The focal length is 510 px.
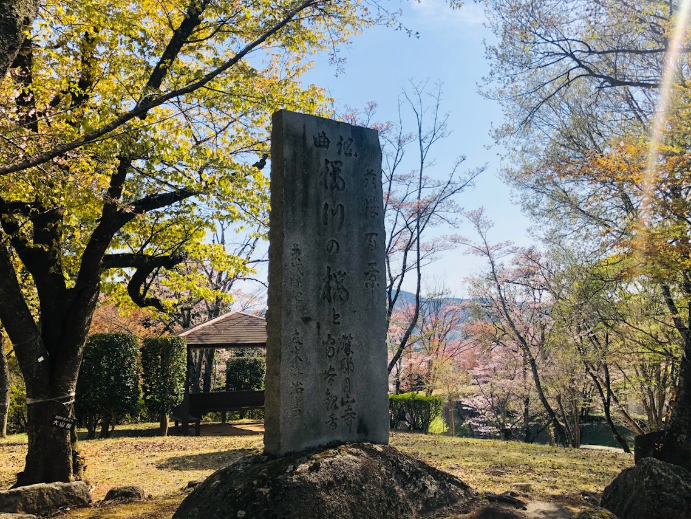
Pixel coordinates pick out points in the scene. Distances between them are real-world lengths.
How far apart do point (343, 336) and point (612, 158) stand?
5767mm

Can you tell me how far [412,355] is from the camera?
26381 millimetres

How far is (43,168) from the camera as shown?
15.4ft

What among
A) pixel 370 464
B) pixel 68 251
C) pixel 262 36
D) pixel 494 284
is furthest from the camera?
pixel 494 284

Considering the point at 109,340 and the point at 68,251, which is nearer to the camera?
the point at 68,251

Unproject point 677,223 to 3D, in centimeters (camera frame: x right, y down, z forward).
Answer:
(535, -58, 810)

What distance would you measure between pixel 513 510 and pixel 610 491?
982 millimetres

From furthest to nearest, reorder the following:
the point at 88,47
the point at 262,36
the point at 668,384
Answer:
the point at 668,384 > the point at 88,47 > the point at 262,36

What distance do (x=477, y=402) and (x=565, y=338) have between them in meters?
10.8

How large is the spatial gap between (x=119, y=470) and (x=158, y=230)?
3789 mm

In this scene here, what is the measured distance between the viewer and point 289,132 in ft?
16.5

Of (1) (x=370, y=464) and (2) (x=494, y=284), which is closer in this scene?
(1) (x=370, y=464)

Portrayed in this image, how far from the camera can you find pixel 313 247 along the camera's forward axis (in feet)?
16.2

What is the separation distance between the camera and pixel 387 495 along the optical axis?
436 centimetres

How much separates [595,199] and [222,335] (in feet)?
33.6

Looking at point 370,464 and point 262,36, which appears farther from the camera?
point 262,36

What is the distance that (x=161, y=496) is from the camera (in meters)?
5.88

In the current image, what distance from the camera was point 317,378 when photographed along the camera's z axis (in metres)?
4.80

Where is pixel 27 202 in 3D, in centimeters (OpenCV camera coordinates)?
(-417, -74, 668)

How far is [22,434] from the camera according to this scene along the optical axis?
52.9 ft

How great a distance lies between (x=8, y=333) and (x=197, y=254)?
3103 millimetres

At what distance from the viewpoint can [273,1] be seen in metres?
6.31

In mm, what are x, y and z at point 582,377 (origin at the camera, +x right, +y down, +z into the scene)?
(6871, 3432, 14604)
